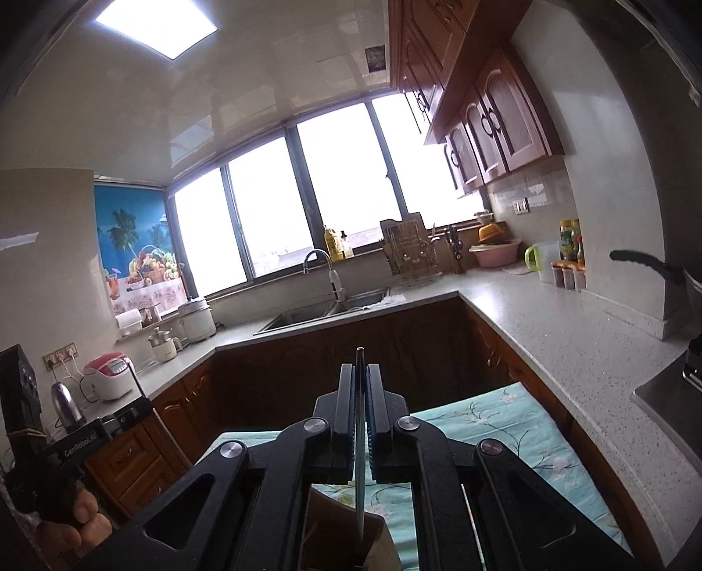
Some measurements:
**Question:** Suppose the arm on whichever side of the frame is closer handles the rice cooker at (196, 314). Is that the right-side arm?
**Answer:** no

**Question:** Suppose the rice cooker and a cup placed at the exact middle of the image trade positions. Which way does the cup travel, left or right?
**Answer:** left

